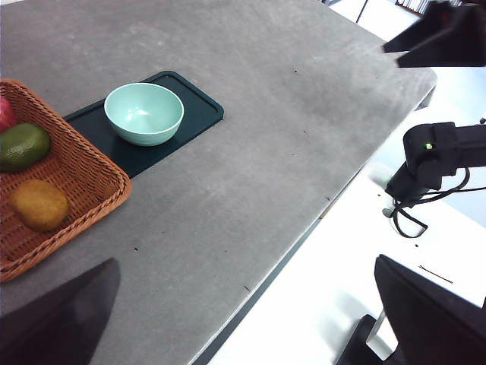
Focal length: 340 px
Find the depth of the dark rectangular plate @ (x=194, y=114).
647 millimetres

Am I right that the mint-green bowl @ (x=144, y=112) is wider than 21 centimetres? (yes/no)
no

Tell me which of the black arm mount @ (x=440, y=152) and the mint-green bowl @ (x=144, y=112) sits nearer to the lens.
the black arm mount

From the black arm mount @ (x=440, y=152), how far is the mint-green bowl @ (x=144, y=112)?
482 millimetres

